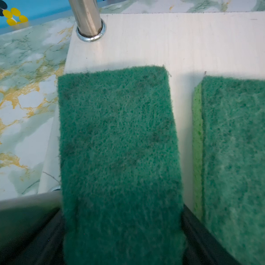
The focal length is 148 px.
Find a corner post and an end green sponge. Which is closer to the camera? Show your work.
Corner post: pixel (88, 18), depth: about 13.7 cm
End green sponge: pixel (118, 149), depth: about 8.7 cm
Comparison: 8.7 < 13.7
Closer to the camera: end green sponge
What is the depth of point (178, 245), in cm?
7.2
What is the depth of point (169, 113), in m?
0.10
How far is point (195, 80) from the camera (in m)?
0.13
